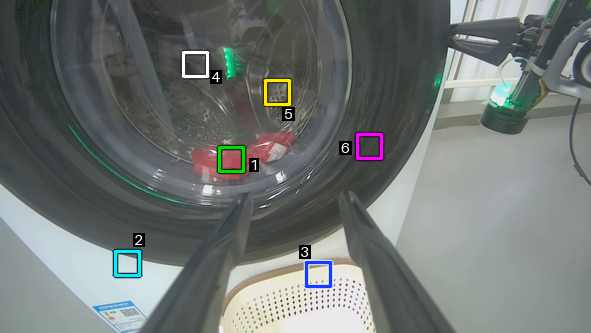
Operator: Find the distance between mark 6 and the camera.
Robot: 28 centimetres
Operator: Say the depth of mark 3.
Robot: 42 centimetres
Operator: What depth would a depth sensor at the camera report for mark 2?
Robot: 33 centimetres
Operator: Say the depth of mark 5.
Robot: 33 centimetres
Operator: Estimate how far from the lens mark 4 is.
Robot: 29 centimetres
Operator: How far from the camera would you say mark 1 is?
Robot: 35 centimetres
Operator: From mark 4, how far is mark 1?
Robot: 14 centimetres
